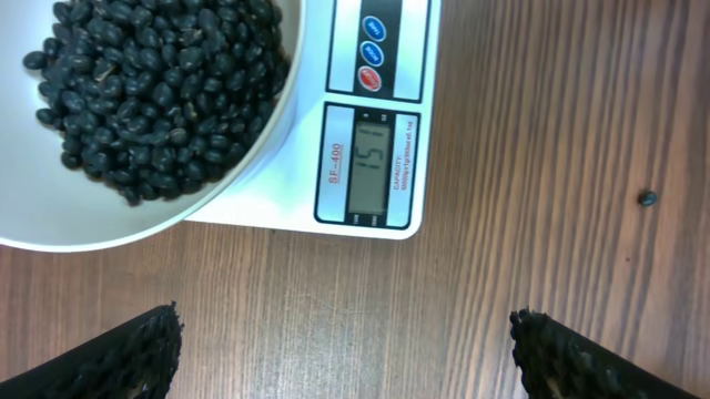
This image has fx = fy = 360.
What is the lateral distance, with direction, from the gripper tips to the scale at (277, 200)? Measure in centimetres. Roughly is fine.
left 4 centimetres
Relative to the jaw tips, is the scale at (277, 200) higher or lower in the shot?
higher
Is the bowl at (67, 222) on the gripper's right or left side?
left
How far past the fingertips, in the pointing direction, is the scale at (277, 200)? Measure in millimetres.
~110 millimetres
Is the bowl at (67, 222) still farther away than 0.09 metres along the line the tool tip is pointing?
no
